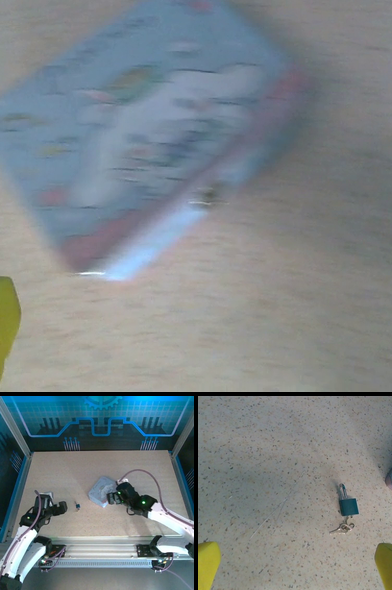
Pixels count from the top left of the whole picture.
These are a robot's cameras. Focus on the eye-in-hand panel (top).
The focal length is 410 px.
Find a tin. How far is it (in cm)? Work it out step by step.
Position in the image: (140, 121)
Endpoints: (31, 210), (270, 41)
Size in the image = √((270 − 31)² + (210 − 41)²) = 293 px
Actual size ≈ 17.4 cm
Distance from the camera = focal length × actual size / size in the image = 410 × 17.4 / 293 = 24.3 cm
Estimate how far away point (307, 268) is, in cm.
27.5
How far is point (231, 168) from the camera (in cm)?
24.9
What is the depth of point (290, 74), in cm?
25.2
